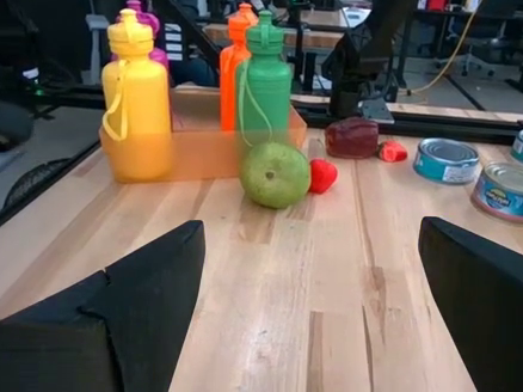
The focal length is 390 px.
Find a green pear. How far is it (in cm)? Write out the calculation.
Pixel: (275, 172)
Edges: (240, 175), (309, 175)
Span in the image = 309 - 240 = 69 px
Real span ≈ 7.5 cm
Distance from the camera = focal length × real span / span in the image = 390 × 7.5 / 69 = 42.4 cm
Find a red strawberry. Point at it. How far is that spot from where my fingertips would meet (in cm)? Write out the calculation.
Where the fingertips would meet: at (322, 239), depth ≈ 10.9 cm
Red strawberry: at (322, 169), depth ≈ 48.2 cm
Ahead = object depth - fingertip depth = 48.2 - 10.9 = 37.3 cm
Right of the fingertips ≈ 3.6 cm
Down from the fingertips ≈ -2.3 cm
Straight-line distance = √(ahead² + right² + down²) = √(37.3² + 3.6² + (-2.3)²) = 37.5 cm
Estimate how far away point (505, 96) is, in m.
3.741
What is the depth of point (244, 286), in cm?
34.0
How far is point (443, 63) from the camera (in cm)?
437.9
